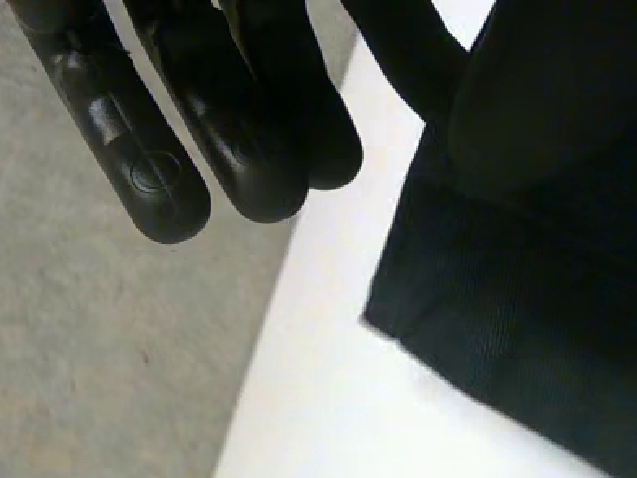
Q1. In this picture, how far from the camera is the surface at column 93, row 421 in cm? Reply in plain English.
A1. The camera sees the surface at column 93, row 421 at a depth of 66.0 centimetres.

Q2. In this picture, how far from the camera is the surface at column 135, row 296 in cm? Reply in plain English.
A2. The camera sees the surface at column 135, row 296 at a depth of 65.8 centimetres.

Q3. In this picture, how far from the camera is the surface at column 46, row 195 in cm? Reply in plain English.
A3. The camera sees the surface at column 46, row 195 at a depth of 61.5 centimetres.

